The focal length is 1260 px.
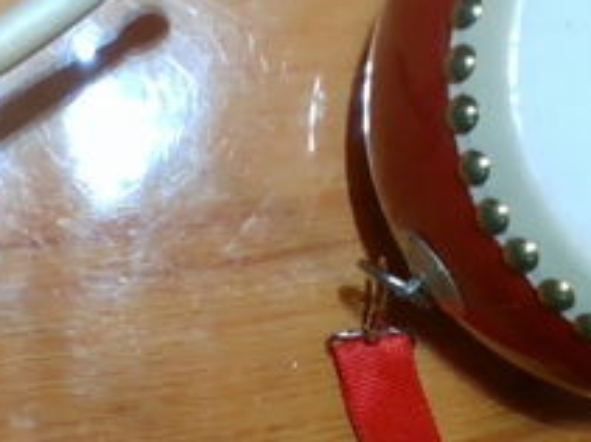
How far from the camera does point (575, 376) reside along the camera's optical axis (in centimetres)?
36.5

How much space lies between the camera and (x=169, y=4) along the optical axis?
0.429m

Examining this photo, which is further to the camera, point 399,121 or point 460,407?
point 460,407

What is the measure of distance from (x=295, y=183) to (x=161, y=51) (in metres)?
0.063

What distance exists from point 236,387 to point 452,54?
0.477ft

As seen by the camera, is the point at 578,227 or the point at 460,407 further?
the point at 460,407

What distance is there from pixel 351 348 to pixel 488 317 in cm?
7.0

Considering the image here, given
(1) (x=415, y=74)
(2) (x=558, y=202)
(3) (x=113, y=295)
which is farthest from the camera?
(3) (x=113, y=295)

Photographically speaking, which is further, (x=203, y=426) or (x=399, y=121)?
(x=203, y=426)

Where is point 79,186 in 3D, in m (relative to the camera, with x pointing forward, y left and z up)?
(0.422, 0.072, 0.012)

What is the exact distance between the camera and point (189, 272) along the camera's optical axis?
0.425 meters

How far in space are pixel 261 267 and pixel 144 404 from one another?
6.1 centimetres

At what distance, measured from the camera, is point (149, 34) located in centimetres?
42.8

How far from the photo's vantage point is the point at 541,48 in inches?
12.85

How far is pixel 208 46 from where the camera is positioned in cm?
43.0

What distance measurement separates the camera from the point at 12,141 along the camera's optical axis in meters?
0.420

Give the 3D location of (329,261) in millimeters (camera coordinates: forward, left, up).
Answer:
(432, -11, -14)

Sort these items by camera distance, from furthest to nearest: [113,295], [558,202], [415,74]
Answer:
[113,295] > [415,74] > [558,202]

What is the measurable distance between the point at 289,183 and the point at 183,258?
4.4 cm

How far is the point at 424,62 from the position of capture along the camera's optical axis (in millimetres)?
347

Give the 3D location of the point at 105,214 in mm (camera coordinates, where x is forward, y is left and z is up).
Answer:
(422, 63, 3)

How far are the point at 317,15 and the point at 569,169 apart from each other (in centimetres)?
13.6

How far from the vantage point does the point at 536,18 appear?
1.072 ft
